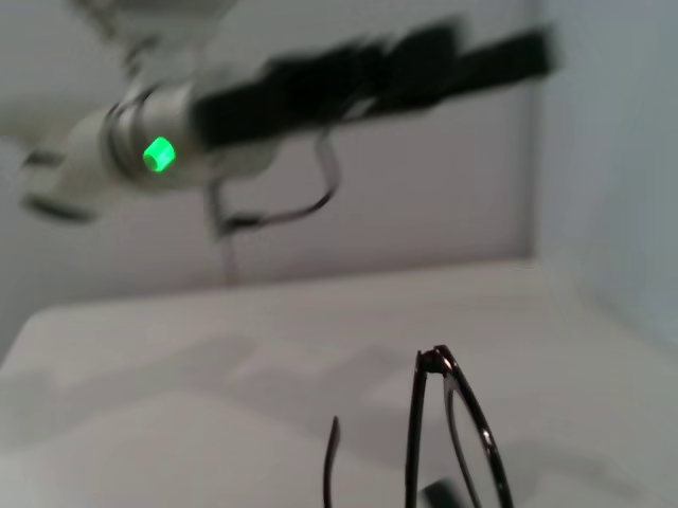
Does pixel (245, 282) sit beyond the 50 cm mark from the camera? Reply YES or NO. YES
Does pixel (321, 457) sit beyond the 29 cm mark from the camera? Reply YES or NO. YES
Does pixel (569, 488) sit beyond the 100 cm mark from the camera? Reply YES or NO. NO
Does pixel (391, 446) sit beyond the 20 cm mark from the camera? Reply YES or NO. YES
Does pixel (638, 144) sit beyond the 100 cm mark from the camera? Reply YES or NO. NO
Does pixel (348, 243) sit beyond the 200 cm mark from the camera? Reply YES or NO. NO
